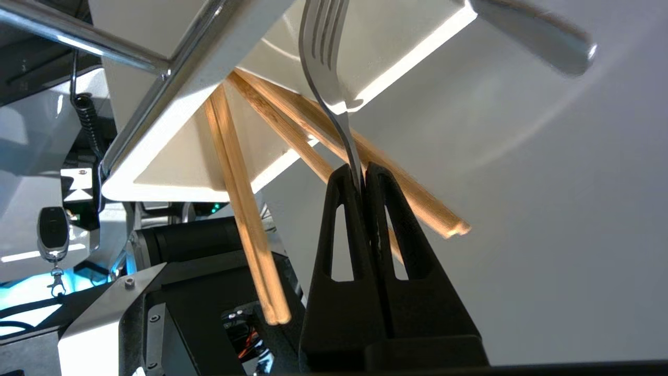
Q: Pixel [63, 149] to the white utensil caddy near [177, 175], how far?
A: 195.7 inches
B: 44.6 inches
C: 21.3 inches
D: 93.5 inches
A: C
Q: Tell me how far into the scene the white utensil caddy near [177, 175] sits, measured from the camera.
A: 6.3 inches
B: 1.4 inches
C: 13.5 inches
D: 2.9 inches
A: A
Q: Of pixel [134, 302] and pixel [219, 263], is the latter farther from the camera?
A: Yes
B: No
A: A
Q: Distance from camera to pixel [206, 279] minus distance to pixel [49, 22]: what is it?
A: 5.6 inches
B: 8.9 inches
C: 14.2 inches
A: C
Q: Please compute the straight-line distance between pixel [219, 263] and pixel [134, 302].
A: 2.7 inches
B: 7.3 inches
C: 4.5 inches
A: C
Q: Does the camera see pixel [66, 359] from a shorter distance than pixel [144, 212]?
A: No
B: Yes
A: B
